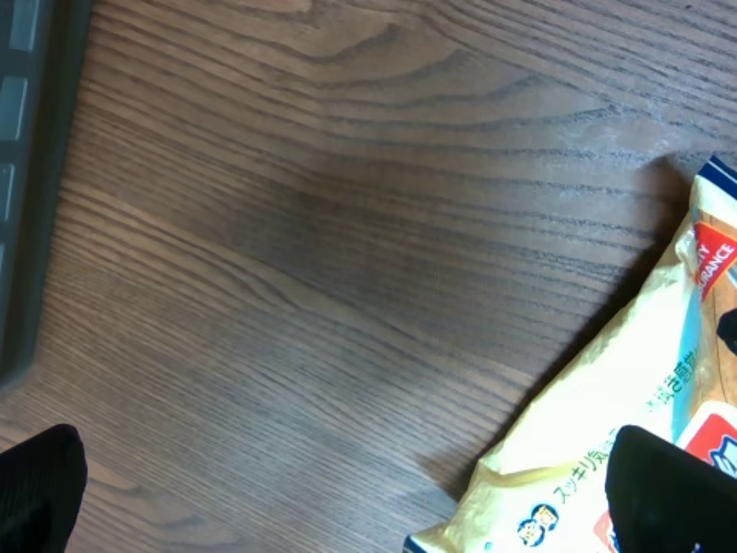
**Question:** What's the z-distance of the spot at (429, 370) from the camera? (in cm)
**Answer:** About 24.4 centimetres.

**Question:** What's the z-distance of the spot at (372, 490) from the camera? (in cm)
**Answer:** About 26.4 centimetres.

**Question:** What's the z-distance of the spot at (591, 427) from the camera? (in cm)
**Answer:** About 21.9 centimetres.

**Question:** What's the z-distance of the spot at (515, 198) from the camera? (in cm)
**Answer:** About 22.0 centimetres.

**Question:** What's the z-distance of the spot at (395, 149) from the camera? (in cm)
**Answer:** About 22.3 centimetres.

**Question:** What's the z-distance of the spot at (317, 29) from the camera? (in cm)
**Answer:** About 21.7 centimetres.

